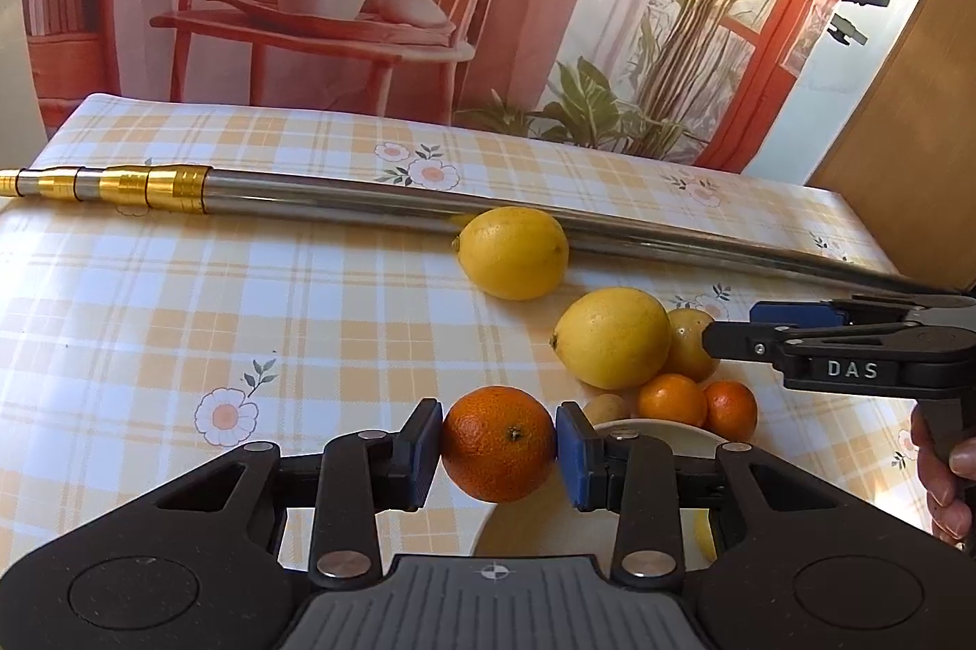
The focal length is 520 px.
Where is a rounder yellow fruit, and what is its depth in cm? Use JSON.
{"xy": [691, 344], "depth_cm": 27.5}
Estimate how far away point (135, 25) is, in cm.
53.3
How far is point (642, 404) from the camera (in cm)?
26.2
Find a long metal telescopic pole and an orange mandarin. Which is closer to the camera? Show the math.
Long metal telescopic pole: pixel (367, 199), depth ~ 30.3 cm
Orange mandarin: pixel (499, 434), depth ~ 13.4 cm
Compare the depths: 13.4 < 30.3
Closer to the camera: orange mandarin
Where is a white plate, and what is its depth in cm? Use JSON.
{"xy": [574, 534], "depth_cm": 21.8}
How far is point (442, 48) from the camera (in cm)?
65.3
